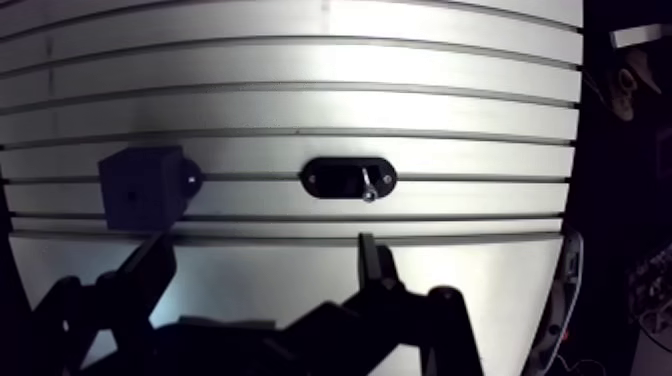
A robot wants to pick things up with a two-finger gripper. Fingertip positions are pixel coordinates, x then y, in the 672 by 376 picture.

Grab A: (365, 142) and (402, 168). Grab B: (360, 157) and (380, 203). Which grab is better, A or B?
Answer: B

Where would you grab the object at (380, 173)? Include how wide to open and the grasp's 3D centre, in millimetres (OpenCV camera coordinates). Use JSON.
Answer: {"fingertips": [[359, 218], [368, 153]], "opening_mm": 73, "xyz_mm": [34, -13, 409]}

